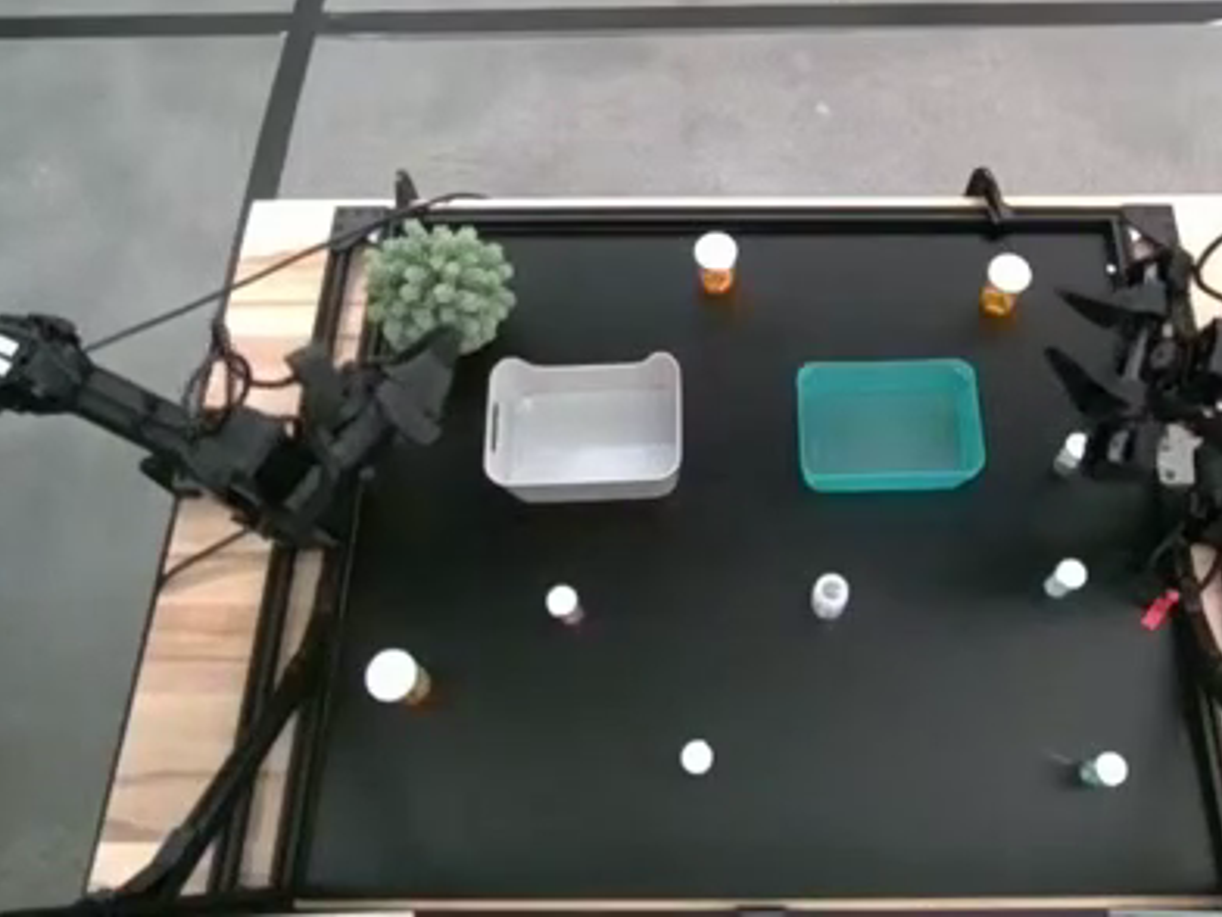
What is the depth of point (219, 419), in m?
0.769
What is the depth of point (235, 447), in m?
0.749
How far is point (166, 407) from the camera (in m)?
0.840
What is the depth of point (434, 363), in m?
0.854
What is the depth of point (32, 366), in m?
0.817
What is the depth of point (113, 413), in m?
0.826
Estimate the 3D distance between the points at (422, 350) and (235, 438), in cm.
18.6
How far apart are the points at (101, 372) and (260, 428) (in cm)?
19.4
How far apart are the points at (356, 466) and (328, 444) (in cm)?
3.0
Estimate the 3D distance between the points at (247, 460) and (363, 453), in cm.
10.5
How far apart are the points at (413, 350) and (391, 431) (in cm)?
8.3
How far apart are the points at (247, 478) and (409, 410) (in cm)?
13.0
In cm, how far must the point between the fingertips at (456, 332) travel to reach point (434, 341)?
2.5
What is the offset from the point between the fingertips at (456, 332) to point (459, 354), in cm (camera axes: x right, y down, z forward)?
0.9, 2.0, -2.1
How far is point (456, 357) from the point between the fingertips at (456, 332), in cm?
3.3
